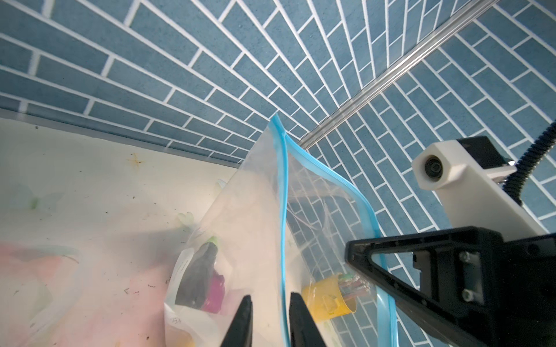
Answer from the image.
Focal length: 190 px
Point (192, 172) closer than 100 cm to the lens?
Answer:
Yes
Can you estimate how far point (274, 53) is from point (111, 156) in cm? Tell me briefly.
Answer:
Somewhere around 34.2 cm.
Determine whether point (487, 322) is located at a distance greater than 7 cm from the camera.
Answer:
Yes
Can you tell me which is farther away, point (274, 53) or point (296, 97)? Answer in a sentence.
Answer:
My answer is point (296, 97).
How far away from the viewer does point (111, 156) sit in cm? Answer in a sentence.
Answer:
Point (111, 156) sits about 33.4 cm away.
